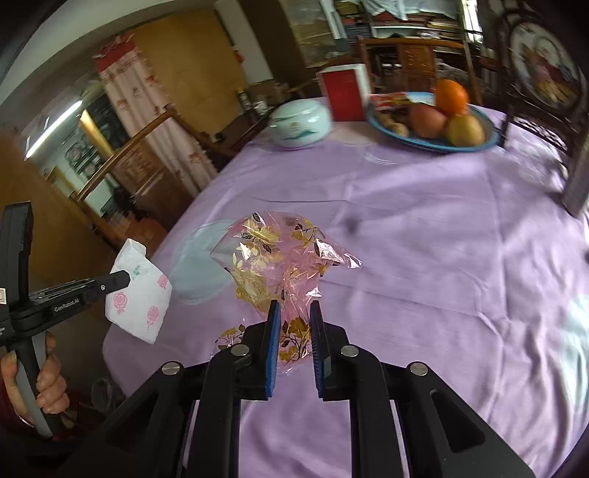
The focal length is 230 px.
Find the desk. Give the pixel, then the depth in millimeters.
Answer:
(423, 239), 244 millimeters

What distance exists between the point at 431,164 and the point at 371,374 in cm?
35.4

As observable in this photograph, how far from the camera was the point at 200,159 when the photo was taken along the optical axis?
1691 millimetres

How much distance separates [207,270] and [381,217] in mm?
262

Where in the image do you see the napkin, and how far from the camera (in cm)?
(138, 298), 20.6 cm

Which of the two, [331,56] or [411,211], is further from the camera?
[331,56]

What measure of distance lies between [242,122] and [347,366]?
2.227 metres

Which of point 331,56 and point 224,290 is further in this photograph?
point 331,56

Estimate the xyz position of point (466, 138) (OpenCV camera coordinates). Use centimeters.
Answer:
(30.7, -20.0, 28.3)

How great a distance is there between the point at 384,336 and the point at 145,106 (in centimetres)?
193.2

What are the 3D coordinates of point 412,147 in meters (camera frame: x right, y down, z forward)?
(0.216, -0.192, 0.352)

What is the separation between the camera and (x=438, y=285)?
0.681ft

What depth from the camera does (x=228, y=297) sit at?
0.933 feet

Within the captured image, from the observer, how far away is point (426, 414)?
0.041 metres

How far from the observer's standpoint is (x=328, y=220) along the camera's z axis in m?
0.307

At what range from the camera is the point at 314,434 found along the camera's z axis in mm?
160

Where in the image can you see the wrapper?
(276, 257)

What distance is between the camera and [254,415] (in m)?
0.185

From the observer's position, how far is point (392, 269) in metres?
0.237

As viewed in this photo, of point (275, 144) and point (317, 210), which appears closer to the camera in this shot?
point (317, 210)
